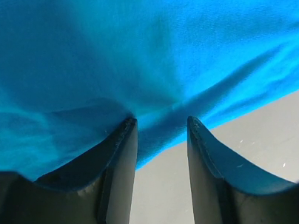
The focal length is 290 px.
Operator: Camera distance of the shirt at pixel (141, 20)?
Robot: 11.3 centimeters
Operator: distance from the shirt at pixel (141, 20) to the surface at (278, 30)?
Robot: 8.3 centimeters
Operator: The surface at (192, 217) closer than 10 centimeters to the lens?
Robot: Nope
Operator: what's the real distance the surface at (121, 55) to the surface at (177, 126)
Robot: 6.6 centimeters
